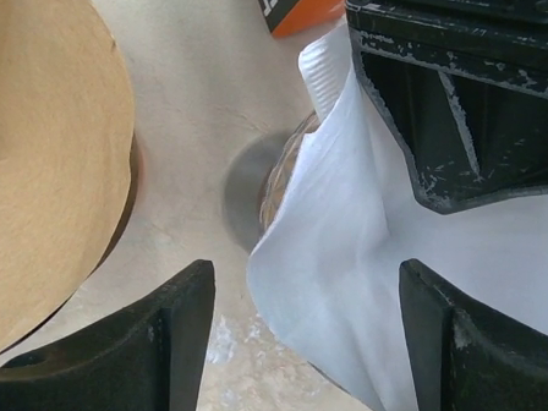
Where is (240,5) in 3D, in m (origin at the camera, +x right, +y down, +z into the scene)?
(-0.021, -0.127, 0.310)

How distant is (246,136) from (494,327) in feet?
0.81

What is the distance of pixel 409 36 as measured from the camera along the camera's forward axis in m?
0.09

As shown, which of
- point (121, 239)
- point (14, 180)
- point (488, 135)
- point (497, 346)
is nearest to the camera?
point (497, 346)

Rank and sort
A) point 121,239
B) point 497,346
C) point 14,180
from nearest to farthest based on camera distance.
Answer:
1. point 497,346
2. point 14,180
3. point 121,239

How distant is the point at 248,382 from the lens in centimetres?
33.1

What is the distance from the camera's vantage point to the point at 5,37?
0.12 metres

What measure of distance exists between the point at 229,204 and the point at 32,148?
186 millimetres

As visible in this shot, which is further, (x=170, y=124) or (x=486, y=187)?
(x=170, y=124)

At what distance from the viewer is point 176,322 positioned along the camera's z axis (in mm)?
109

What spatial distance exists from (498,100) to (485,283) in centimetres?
6.4

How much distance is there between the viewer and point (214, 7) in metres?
0.31

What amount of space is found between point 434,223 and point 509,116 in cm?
6.1

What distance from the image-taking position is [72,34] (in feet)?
0.33

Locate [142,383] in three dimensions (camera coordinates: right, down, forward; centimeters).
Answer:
(-2.4, 3.2, 8.8)

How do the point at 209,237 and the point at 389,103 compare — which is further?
the point at 209,237

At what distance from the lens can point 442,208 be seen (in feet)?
0.50

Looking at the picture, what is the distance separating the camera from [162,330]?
0.10 metres

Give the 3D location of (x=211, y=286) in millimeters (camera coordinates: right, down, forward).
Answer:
(-19, 25, 146)

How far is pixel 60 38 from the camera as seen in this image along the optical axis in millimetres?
103

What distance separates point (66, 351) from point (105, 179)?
34mm

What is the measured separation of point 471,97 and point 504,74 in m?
0.03

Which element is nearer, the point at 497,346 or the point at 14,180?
the point at 497,346
